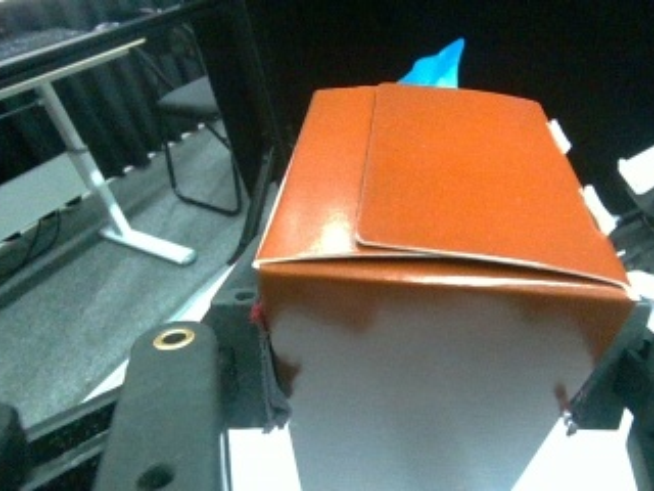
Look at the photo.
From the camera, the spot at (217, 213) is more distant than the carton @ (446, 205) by 1.82 m.
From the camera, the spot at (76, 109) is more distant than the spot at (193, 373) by 1.98 m.
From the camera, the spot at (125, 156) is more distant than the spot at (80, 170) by 0.63 m.
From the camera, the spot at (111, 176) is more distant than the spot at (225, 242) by 0.55 m.
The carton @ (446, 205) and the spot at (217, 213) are 1.88 m apart.
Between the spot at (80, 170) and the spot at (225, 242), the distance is 0.55 m.
